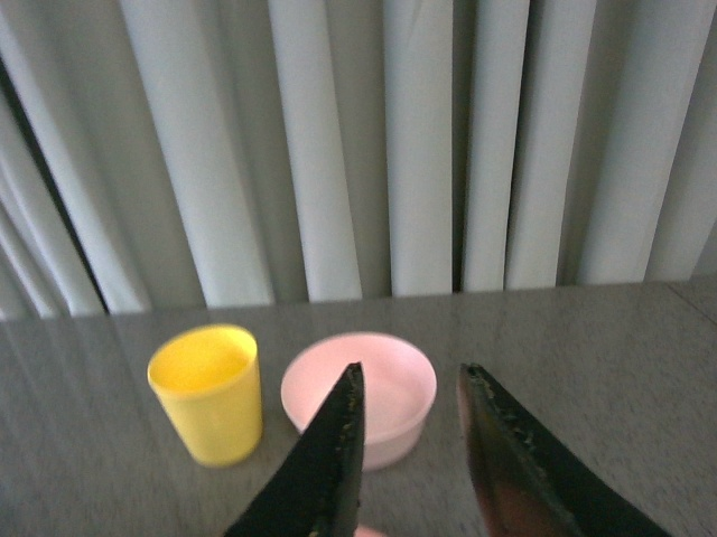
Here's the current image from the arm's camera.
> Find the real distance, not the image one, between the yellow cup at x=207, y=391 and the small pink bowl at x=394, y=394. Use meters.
0.167 meters.
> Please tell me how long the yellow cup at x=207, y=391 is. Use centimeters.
11.1 centimeters.
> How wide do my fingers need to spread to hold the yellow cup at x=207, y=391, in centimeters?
7.1 centimeters.
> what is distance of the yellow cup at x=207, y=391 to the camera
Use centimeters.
29.8 centimeters.
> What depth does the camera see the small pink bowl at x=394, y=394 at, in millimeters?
395 millimeters.
